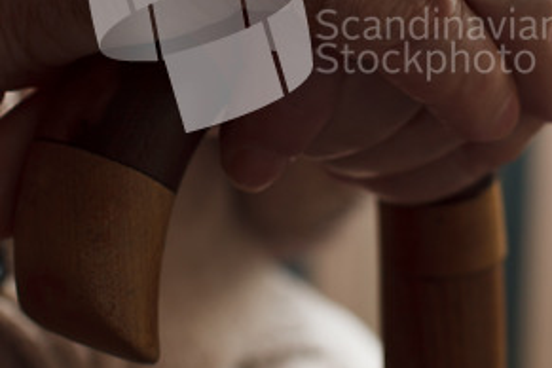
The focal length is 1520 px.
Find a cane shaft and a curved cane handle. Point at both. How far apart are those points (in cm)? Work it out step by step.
Cane shaft: at (446, 334), depth ≈ 31.2 cm
Curved cane handle: at (101, 209), depth ≈ 26.2 cm
Gap in the image plane ≈ 7.1 cm
Depth gap = 31.2 − 26.2 = 5.0 cm
Total distance = √(gap in the image plane² + depth gap²) = √(7.1² + 5.0²) = 8.7 cm
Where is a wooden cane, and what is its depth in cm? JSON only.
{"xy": [124, 249], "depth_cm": 26.3}
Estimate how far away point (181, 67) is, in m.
0.272
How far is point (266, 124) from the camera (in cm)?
28.3
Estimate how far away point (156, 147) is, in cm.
27.1
